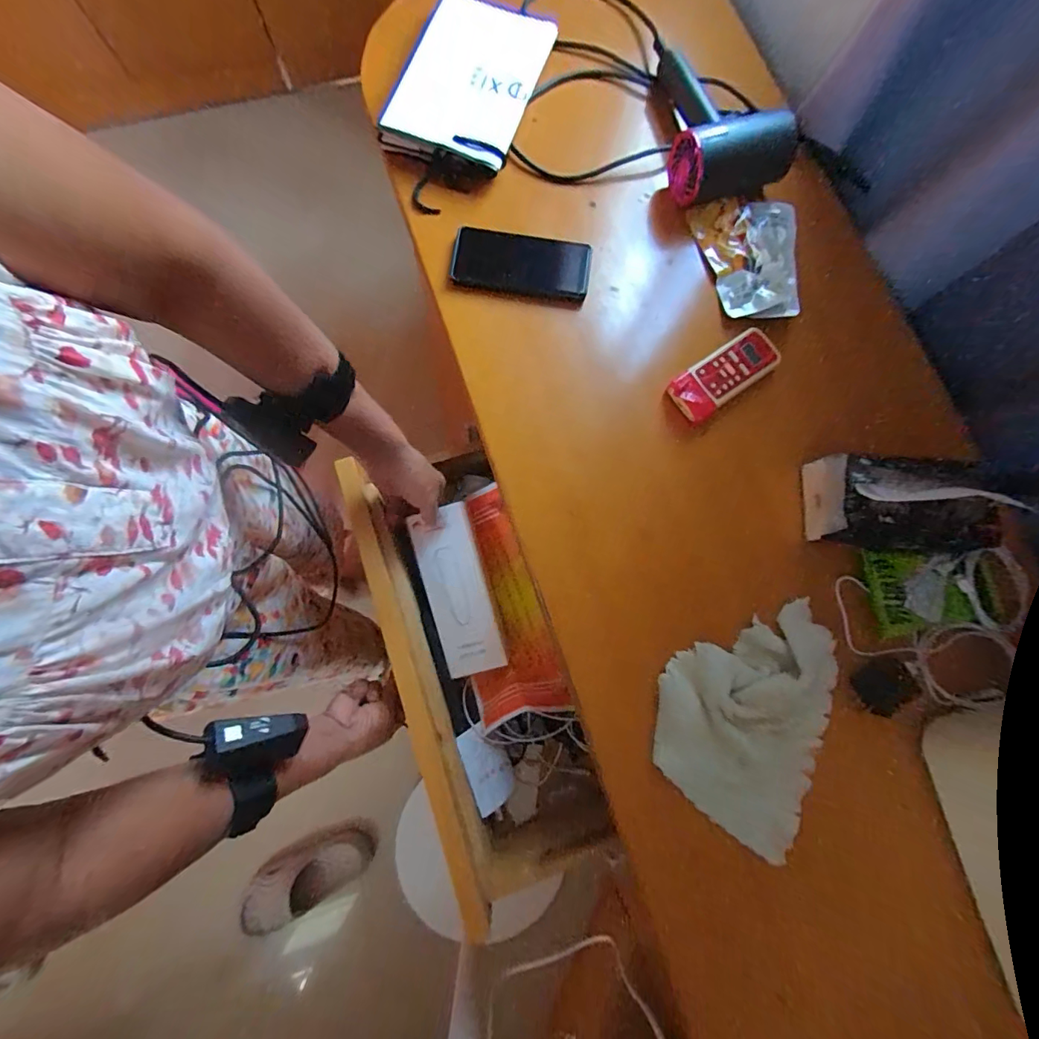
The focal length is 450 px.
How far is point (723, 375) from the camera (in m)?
0.501
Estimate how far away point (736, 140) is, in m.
0.516
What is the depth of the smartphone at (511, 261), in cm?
53.3
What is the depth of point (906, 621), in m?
0.451
